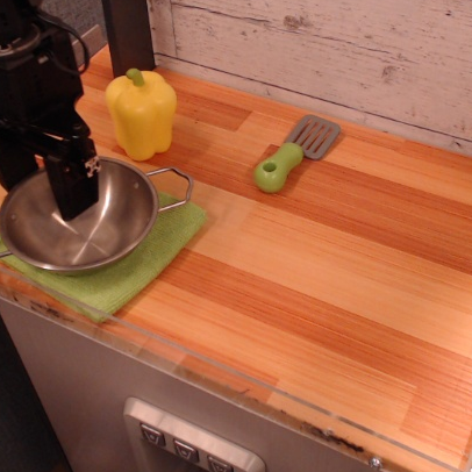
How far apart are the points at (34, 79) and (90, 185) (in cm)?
7.3
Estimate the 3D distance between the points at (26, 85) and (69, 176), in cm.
5.6
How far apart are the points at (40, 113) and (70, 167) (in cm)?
3.7
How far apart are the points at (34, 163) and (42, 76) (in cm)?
8.7
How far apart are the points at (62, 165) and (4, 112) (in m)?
0.049
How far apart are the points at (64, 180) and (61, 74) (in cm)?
6.3
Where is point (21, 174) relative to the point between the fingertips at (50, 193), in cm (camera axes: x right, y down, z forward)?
-2.2, -1.3, 1.1
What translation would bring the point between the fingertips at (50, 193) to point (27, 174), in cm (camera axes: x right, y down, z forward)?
-2.0, -1.3, 1.5
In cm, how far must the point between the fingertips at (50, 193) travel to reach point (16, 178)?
2.8
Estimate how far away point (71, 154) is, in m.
0.405
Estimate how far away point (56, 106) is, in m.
0.417
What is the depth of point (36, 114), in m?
0.409
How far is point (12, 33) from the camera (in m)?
0.378
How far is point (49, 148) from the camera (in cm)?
41.6
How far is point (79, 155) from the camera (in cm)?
40.4
